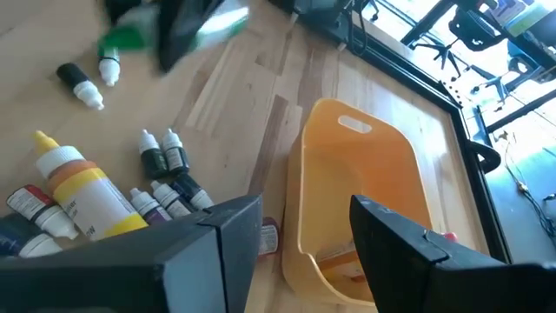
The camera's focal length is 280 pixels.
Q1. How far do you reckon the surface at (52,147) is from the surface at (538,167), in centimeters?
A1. ~402.9 centimeters.

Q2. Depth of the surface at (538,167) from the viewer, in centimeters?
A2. ~300.4 centimeters.

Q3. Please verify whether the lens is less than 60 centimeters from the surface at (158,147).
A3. Yes.

